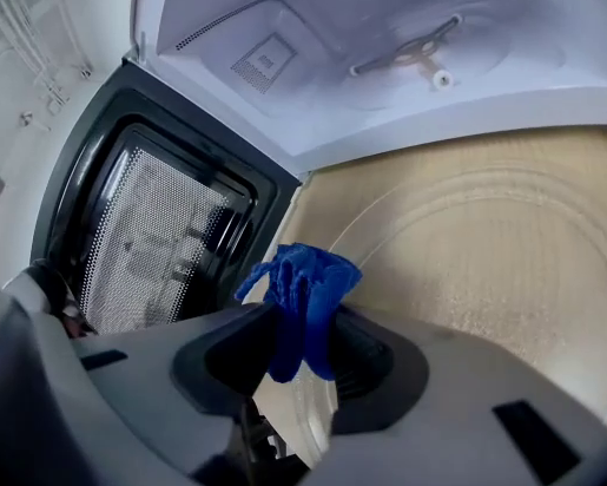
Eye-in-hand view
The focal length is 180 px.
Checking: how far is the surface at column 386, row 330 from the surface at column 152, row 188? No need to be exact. roughly 21cm
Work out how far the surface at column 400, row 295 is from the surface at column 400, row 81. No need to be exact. roughly 20cm
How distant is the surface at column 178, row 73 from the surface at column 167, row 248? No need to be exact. roughly 17cm
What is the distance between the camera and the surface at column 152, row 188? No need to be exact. roughly 14cm
